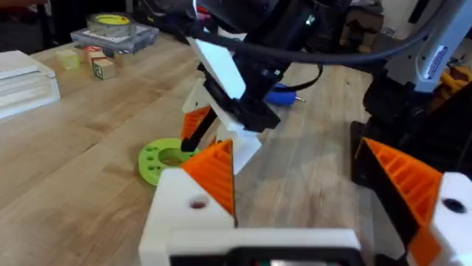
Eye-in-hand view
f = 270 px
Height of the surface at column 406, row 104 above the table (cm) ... 13
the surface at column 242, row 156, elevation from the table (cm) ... 9
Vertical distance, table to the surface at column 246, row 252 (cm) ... 21
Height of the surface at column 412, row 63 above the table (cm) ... 18
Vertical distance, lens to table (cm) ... 28
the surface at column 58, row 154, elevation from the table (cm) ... 0
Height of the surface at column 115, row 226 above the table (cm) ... 0
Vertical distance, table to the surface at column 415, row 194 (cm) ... 20
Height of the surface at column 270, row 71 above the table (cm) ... 18
